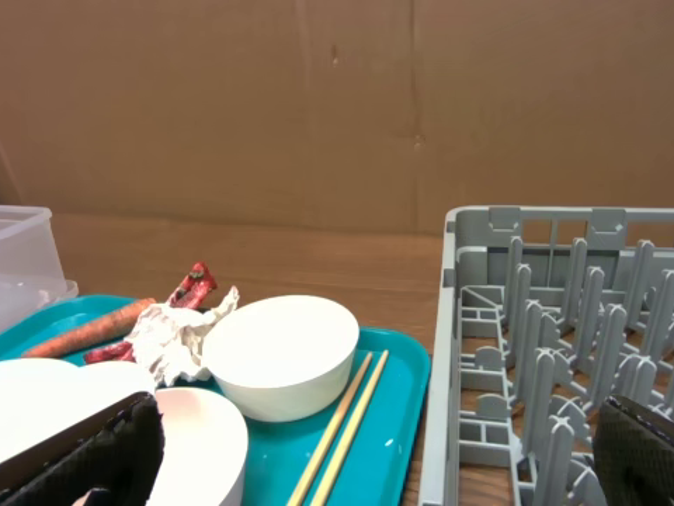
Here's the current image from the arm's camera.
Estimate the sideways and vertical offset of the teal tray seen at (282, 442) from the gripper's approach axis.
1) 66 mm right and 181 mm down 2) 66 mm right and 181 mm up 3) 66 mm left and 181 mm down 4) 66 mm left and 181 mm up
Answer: 3)
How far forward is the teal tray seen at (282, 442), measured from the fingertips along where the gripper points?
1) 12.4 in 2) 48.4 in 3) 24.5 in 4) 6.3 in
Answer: 4)
